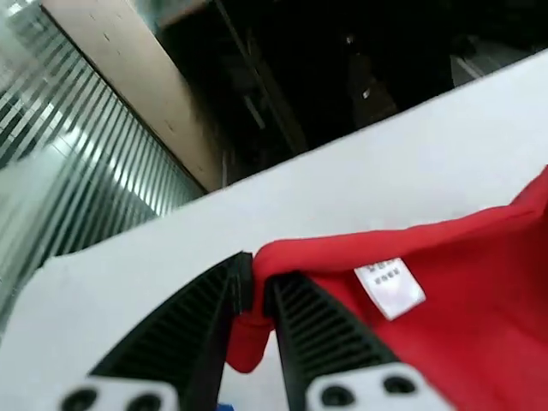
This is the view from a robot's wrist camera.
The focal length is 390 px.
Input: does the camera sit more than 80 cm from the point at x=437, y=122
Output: No.
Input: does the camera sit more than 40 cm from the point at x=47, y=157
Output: Yes.
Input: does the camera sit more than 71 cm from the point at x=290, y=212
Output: No.
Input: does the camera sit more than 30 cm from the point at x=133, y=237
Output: Yes.
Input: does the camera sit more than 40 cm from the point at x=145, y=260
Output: Yes.
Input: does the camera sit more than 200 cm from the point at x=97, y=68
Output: No.
